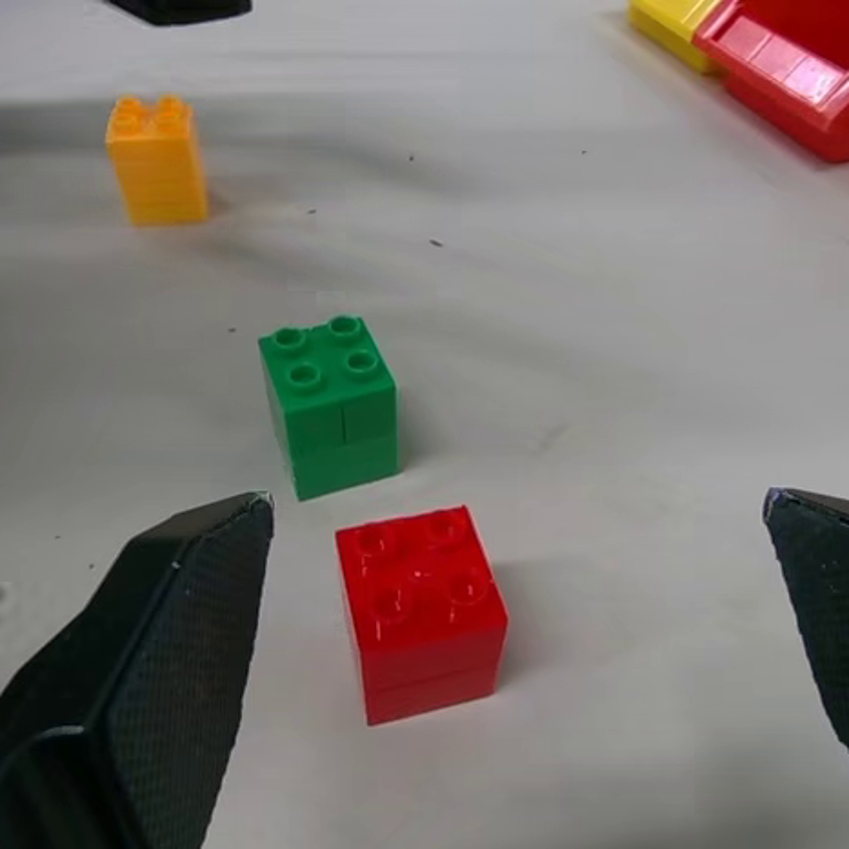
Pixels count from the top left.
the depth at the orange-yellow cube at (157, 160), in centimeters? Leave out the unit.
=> 27.3
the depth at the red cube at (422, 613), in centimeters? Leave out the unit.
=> 14.5
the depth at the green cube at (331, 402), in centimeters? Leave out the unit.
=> 18.3
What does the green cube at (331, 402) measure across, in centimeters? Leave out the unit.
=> 3.2
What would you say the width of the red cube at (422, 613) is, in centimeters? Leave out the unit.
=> 3.1
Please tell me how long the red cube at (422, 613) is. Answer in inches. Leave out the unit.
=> 1.8
